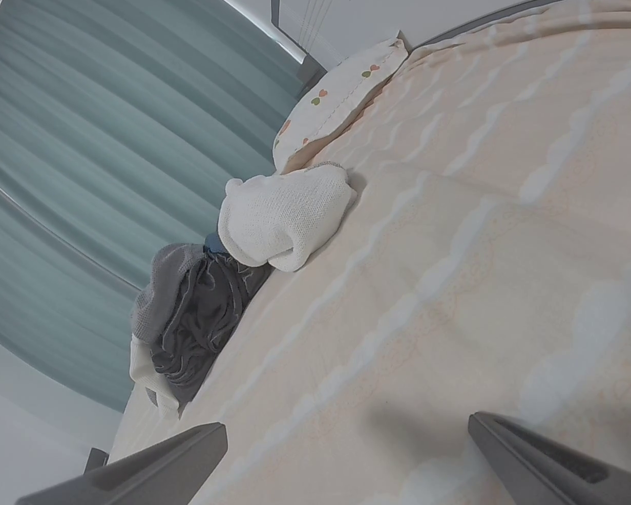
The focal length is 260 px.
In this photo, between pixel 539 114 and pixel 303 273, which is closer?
pixel 539 114

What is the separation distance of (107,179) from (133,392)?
1217mm

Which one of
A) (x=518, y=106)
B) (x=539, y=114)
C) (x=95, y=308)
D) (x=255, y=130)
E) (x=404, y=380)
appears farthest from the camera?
(x=95, y=308)

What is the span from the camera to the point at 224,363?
0.307 m

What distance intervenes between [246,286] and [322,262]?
0.484 ft

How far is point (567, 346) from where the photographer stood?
63 mm

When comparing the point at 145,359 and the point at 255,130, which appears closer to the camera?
the point at 145,359

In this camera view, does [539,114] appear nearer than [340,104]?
Yes

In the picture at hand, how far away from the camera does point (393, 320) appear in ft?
0.452

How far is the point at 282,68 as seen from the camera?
1.324m

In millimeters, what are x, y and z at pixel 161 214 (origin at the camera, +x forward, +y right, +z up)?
(1517, -934, 247)

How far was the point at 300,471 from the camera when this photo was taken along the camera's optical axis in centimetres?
11.8

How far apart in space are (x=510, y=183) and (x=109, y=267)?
208.8 centimetres

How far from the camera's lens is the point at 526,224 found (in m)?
0.103

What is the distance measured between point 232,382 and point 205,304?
0.120 metres

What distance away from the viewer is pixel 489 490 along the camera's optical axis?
5.3cm

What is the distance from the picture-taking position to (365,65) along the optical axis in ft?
1.784

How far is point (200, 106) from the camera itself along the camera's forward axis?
1328 mm

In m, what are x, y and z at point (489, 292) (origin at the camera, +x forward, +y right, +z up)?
(0.100, 0.076, -0.016)

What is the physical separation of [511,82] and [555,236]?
0.192 meters

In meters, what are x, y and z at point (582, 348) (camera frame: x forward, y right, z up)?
(0.059, 0.088, -0.028)

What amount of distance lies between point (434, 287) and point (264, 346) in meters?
0.178

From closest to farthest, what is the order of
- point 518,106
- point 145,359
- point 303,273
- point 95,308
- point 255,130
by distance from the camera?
point 518,106 → point 303,273 → point 145,359 → point 255,130 → point 95,308
